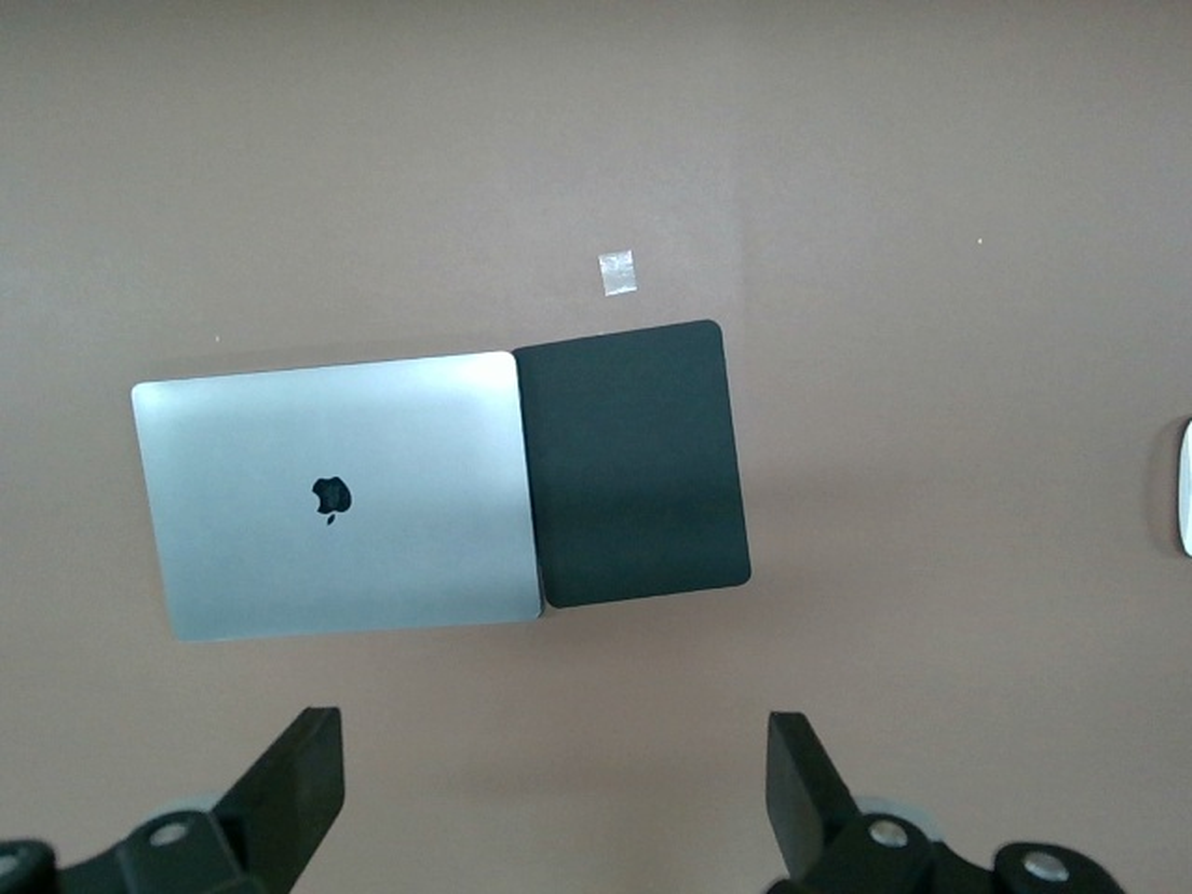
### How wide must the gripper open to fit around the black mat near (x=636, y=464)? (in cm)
15.9 cm

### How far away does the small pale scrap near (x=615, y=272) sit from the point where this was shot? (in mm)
535 mm

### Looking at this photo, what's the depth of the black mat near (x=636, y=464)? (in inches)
21.8 in

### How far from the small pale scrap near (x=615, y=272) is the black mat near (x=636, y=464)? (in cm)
14.4 cm

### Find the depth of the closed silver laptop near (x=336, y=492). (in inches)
21.7 in

